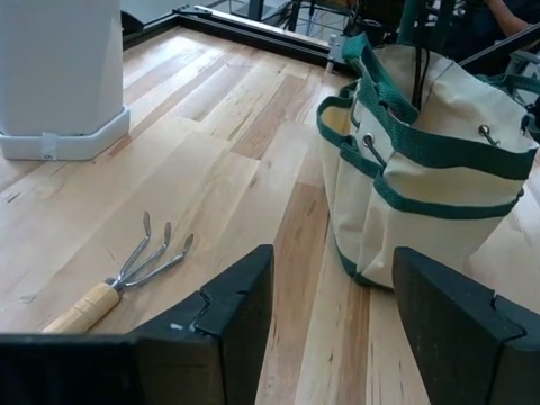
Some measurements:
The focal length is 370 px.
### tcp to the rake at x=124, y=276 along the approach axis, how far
120 mm

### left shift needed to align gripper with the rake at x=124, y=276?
Yes

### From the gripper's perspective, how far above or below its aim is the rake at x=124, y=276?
75 mm down

